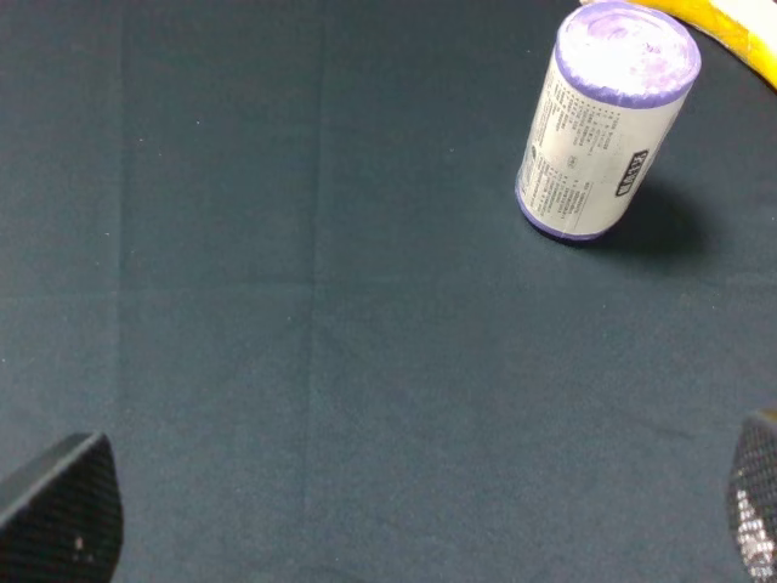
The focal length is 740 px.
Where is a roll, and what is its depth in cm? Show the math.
Position in the image: (603, 122)
Opposite edges: (542, 90), (658, 150)
Apparent size = √((658 - 542)² + (150 - 90)²) = 131 px
Real size ≈ 6.4 cm
Depth = focal length · real size / apparent size = 740 · 6.4 / 131 = 36.2 cm
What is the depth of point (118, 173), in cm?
43.2
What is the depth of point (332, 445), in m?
0.35
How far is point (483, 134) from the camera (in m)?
0.46
